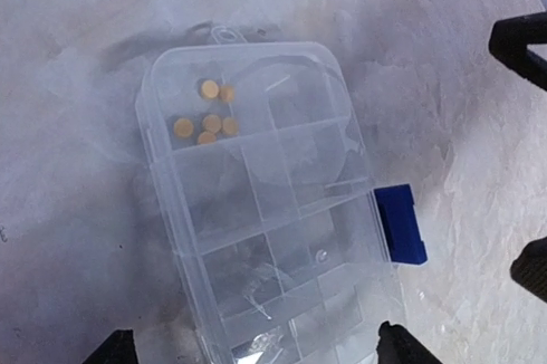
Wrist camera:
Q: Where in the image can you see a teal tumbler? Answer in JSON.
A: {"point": null}
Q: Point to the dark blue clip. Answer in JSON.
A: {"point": [400, 223]}
